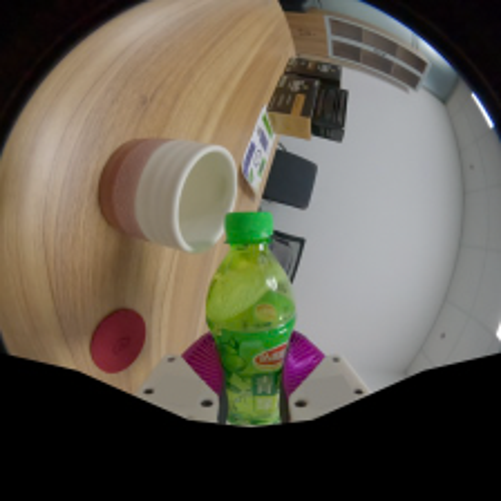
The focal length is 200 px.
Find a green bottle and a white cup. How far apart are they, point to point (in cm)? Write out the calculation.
Green bottle: pixel (251, 318), depth ≈ 9.2 cm
White cup: pixel (175, 191), depth ≈ 8.7 cm
Difference in the image plane ≈ 7.2 cm
Depth difference = 9.2 - 8.7 = 0.5 cm
Straight-line distance = √(difference in the image plane² + depth difference²) = √(7.2² + 0.5²) = 7.2 cm
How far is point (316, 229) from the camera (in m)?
1.438
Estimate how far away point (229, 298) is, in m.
0.097
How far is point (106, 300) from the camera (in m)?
0.137
